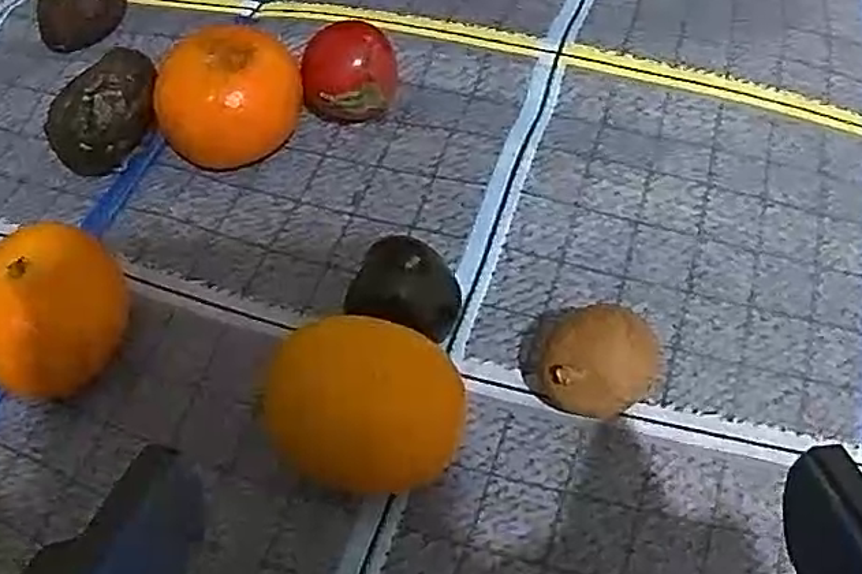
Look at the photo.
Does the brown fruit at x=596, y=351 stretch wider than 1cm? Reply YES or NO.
YES.
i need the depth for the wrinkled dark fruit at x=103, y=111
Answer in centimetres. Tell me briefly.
It's roughly 20.6cm from the lens.
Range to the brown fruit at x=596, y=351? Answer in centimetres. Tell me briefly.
17.1cm or so.
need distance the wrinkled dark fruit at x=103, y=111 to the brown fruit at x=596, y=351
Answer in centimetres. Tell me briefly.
The distance is about 14.2cm.
